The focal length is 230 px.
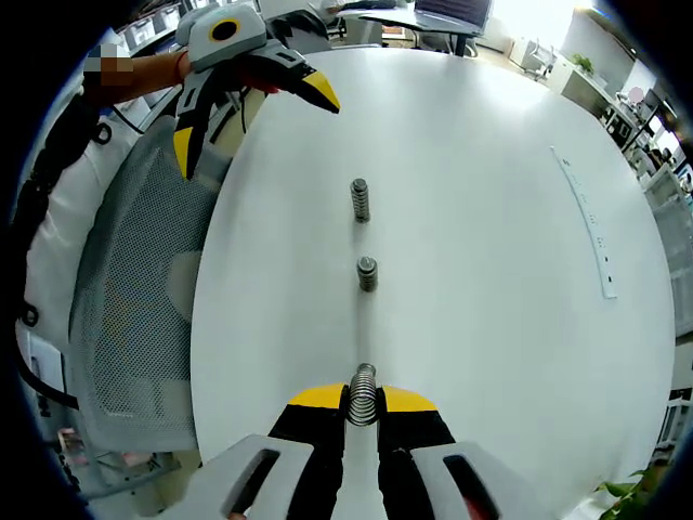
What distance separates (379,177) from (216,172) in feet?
0.84

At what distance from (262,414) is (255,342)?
0.253 feet

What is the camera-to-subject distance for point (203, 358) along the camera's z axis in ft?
0.69

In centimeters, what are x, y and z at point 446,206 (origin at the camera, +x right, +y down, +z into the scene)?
(10.3, -8.2, 24.1)

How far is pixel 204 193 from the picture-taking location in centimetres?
27.6

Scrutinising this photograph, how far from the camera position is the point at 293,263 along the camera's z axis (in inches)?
9.22

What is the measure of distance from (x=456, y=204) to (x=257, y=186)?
254mm

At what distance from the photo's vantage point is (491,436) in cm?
16.9

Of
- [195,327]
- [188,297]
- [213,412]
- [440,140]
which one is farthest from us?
[440,140]

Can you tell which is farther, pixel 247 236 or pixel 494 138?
pixel 494 138

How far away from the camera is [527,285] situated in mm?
210

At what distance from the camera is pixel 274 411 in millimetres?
193

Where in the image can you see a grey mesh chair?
(142,291)

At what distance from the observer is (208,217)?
287mm

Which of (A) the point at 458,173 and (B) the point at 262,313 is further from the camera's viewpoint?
(A) the point at 458,173

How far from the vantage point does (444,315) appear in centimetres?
20.9

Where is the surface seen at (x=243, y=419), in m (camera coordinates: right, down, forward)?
(-0.123, 0.153, 0.191)

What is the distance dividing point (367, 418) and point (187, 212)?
33.8 centimetres
